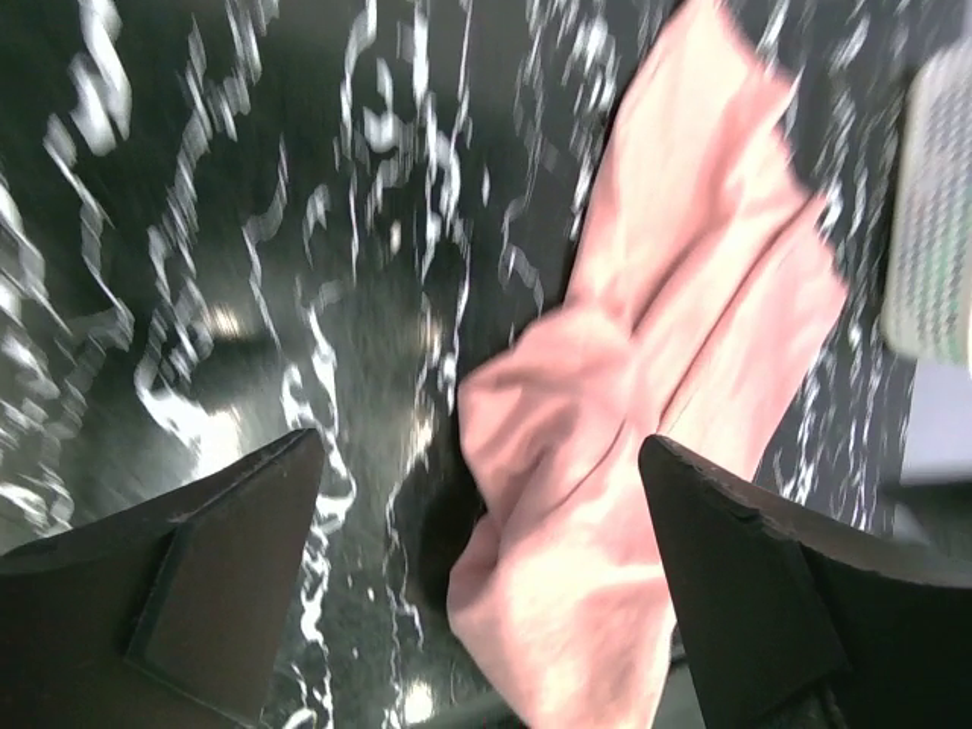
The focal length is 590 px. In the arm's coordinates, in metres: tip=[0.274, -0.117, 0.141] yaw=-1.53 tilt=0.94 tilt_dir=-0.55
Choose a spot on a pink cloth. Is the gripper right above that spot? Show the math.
Pink cloth: pixel (687, 334)
Where the gripper would land: (292, 379)
Offset right in the image ≈ 0.277 m
Offset up in the image ≈ 0.011 m
Image right, in the arm's axes = (cos(yaw), sin(yaw)) = (cos(-1.53), sin(-1.53)) = (0.041, -0.999)
Image up, in the arm's axes = (-sin(yaw), cos(yaw)) = (0.999, 0.041)
Move = offset right × image right + offset up × image up = 0.277 × (0.041, -0.999) + 0.011 × (0.999, 0.041) = (0.022, -0.276) m
New position = tip + move = (0.274, -0.117) + (0.022, -0.276) = (0.296, -0.393) m
Length of the move = √(0.022² + (-0.276)²) = 0.277 m
Lined up (within 0.02 m)? 0.277 ≥ 0.02, so no
